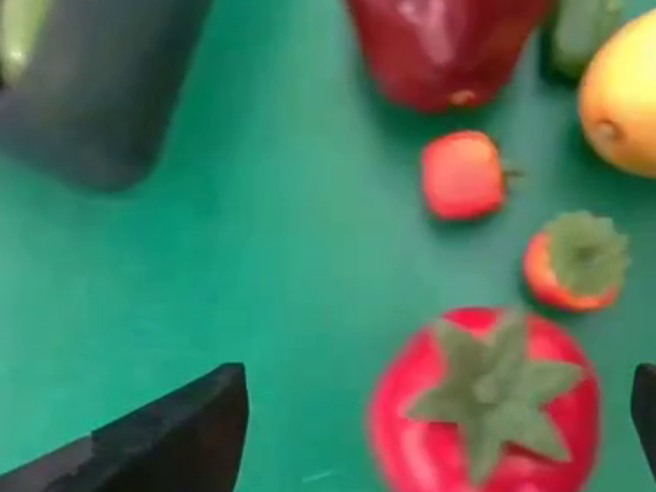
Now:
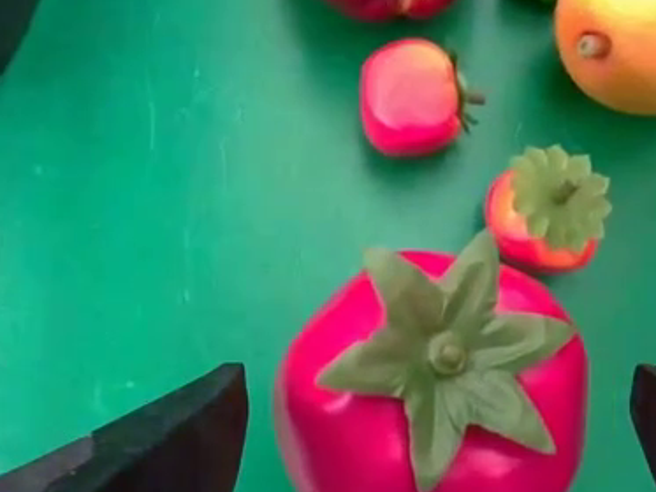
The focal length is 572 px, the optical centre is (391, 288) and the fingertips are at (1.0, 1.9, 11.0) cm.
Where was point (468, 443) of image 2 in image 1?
[506, 454]
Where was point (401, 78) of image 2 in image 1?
[453, 165]
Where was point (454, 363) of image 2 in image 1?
[495, 397]
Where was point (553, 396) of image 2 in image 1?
[569, 420]
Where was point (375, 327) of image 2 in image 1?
[438, 375]
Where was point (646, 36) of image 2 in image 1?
[653, 122]
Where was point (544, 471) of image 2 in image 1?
[563, 474]
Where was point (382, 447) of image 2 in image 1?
[446, 456]
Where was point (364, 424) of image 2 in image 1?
[433, 441]
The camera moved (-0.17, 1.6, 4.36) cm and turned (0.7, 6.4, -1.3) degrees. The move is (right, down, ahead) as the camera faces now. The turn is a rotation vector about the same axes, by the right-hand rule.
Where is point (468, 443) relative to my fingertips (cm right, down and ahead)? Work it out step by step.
Match in image 1: (506, 454)
Lens distortion: small
With the camera's turn undone = (506, 454) rotated by (-0.7, -6.4, 1.3) degrees = (437, 461)
Parallax in x = 437 - 468 = -31 px
Pixels from centre = 437 - 391 = 46 px
Depth = (focal length * move right - pixels from centre * move ahead) / parallax = (572 * (-0.17) - 46 * 4.36) / (-31) = (-97.24 - 200.56) / (-31) = -297.8 / (-31) = 9.6 cm
Right of the camera = (x - centre x) * depth / focal length = (468 - 391) * 9.6 / 572 = 1.3 cm
Down from the camera = (y - centre y) * depth / focal length = (443 - 288) * 9.6 / 572 = 2.6 cm
Offset = (right, down, depth) - fingertips = (1.3, 2.6, 9.6) - (1.0, 1.9, 11.0) = (0.3, 0.7, -1.4) cm
If I closed now, would that point be between the fingertips? yes
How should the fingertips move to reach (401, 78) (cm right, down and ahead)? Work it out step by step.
Match in image 1: (453, 165)
Lens distortion: small
With the camera's turn undone = (453, 165) rotated by (-0.7, -6.4, 1.3) degrees = (391, 174)
Parallax in y = 174 - 78 = 96 px
Pixels from centre = 174 - 288 = -114 px
Depth = (focal length * move down - pixels from centre * move ahead) / parallax = (572 * 1.6 - (-114) * 4.36) / 96 = (915.2 - (-497.04)) / 96 = 1412.24 / 96 = 14.7 cm
Right of the camera = (x - centre x) * depth / focal length = (401 - 391) * 14.7 / 572 = 0.3 cm
Down from the camera = (y - centre y) * depth / focal length = (78 - 288) * 14.7 / 572 = -5.4 cm
Offset = (right, down, depth) - fingertips = (0.3, -5.4, 14.7) - (1.0, 1.9, 11.0) = (-0.7, -7.3, 3.7) cm
If I closed now, would that point be between the fingertips? no
